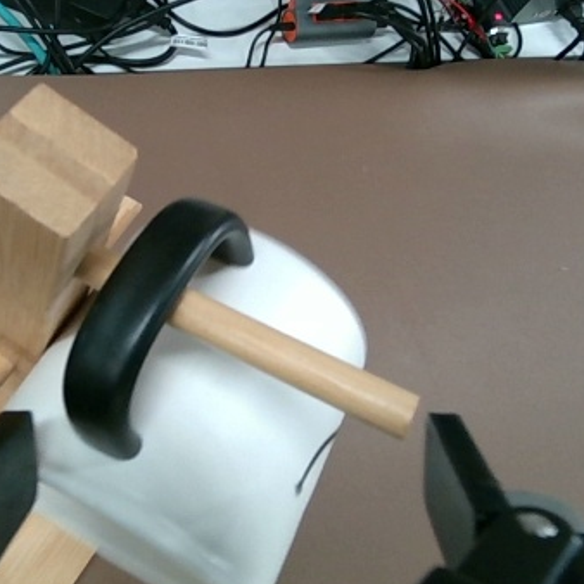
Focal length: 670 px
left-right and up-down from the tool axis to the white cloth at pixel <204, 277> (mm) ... Not in this picture.
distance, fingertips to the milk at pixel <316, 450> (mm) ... Not in view.
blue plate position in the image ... No blue plate in this image.
